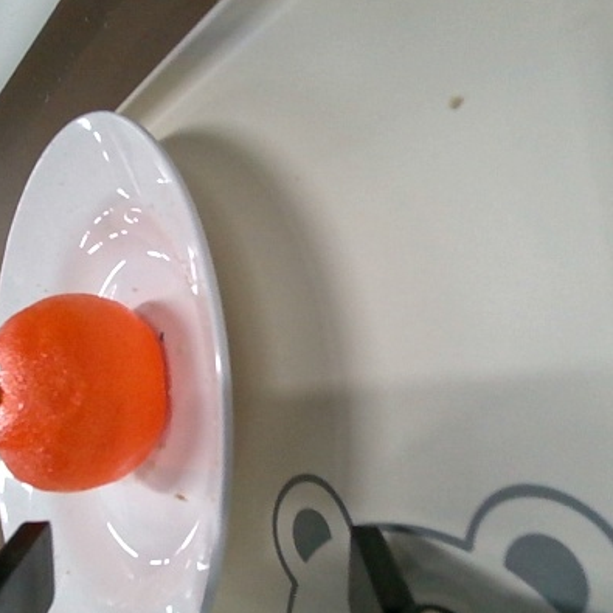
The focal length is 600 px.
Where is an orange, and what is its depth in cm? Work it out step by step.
Pixel: (76, 380)
Opposite edges: (75, 295), (75, 489)
Size in the image = 489 - 295 = 194 px
Actual size ≈ 6.8 cm
Depth = focal length × actual size / size in the image = 600 × 6.8 / 194 = 21.0 cm
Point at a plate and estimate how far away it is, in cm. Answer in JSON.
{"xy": [107, 225], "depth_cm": 26.1}
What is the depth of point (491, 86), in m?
0.126
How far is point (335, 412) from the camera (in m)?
0.160
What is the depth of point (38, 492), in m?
0.297
